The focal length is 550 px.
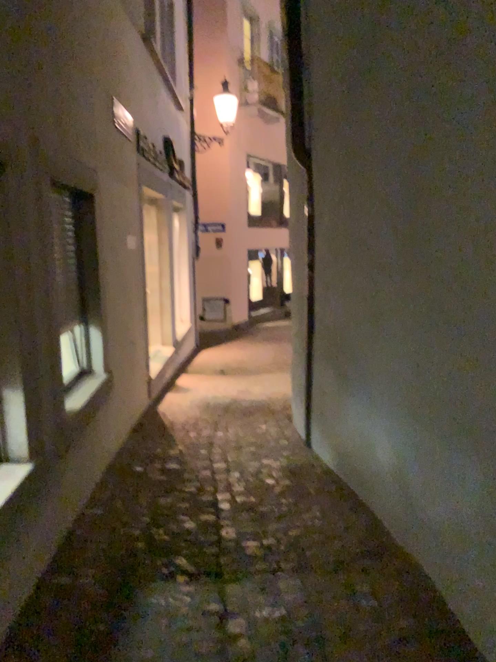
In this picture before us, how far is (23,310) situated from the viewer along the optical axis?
213cm

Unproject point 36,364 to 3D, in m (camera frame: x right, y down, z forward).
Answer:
(-0.85, 0.16, 2.22)

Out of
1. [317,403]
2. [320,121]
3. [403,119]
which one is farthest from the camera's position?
[317,403]

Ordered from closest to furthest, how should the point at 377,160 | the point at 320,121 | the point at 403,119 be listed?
the point at 403,119 < the point at 377,160 < the point at 320,121

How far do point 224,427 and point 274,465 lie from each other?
114cm

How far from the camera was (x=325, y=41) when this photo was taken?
3.16 meters

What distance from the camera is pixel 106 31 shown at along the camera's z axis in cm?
381

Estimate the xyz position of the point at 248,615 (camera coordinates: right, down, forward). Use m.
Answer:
(0.00, 1.14, 2.15)

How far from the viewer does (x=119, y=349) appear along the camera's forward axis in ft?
12.7

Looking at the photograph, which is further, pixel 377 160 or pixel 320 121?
pixel 320 121

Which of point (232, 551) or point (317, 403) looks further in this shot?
point (317, 403)

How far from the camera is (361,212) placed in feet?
9.59

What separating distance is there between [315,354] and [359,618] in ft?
6.91

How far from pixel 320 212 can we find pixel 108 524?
2.26 meters

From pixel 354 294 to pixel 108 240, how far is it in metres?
1.70

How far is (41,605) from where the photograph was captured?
2.16 meters

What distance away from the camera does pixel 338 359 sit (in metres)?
3.49

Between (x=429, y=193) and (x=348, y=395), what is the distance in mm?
1495

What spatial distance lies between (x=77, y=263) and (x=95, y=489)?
135 cm

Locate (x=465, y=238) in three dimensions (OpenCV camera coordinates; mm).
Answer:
(763, -300, 1931)

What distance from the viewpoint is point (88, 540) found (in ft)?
8.94

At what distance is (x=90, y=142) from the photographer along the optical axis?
328 centimetres

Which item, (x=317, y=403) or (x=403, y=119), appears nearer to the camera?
(x=403, y=119)
